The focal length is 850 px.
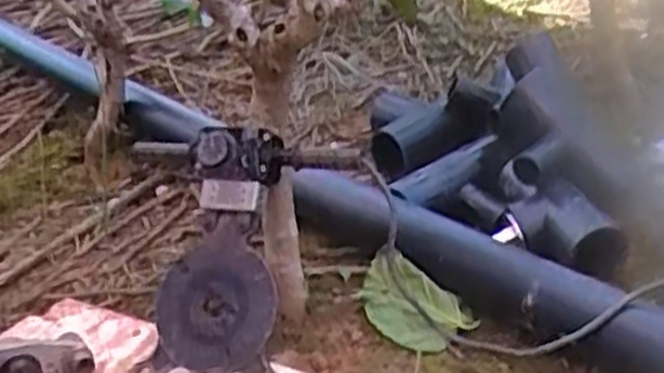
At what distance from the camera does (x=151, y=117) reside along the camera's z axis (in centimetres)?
179.9

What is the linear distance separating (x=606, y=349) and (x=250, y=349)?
0.43 meters

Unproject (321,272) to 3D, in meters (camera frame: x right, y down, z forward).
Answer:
(-0.015, 0.128, 1.251)

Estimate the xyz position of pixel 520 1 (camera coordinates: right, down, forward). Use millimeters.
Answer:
(544, -533, 2447)

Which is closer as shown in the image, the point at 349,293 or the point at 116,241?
the point at 349,293

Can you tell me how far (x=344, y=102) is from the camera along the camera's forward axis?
193.5 cm

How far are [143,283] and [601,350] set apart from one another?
2.350ft

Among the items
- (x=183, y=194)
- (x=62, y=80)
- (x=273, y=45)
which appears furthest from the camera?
(x=62, y=80)

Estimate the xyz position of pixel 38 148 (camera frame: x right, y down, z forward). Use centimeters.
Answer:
(-67.1, -8.6, 194.8)

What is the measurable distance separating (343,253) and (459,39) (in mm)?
1019

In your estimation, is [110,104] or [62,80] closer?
[110,104]

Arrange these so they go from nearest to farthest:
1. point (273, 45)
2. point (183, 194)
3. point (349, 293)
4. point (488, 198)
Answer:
point (273, 45), point (349, 293), point (488, 198), point (183, 194)

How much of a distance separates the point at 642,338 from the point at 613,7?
136.3 centimetres

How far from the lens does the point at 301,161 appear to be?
112.9cm

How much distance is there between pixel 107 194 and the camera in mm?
1657

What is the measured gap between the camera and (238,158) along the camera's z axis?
44.32 inches

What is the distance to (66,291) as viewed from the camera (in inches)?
53.01

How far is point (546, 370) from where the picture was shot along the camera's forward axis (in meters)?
1.01

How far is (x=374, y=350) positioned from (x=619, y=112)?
974mm

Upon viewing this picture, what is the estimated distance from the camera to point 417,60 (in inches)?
79.71

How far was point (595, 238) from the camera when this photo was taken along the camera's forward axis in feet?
3.73

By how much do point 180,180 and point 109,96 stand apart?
248mm

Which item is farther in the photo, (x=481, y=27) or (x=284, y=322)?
(x=481, y=27)
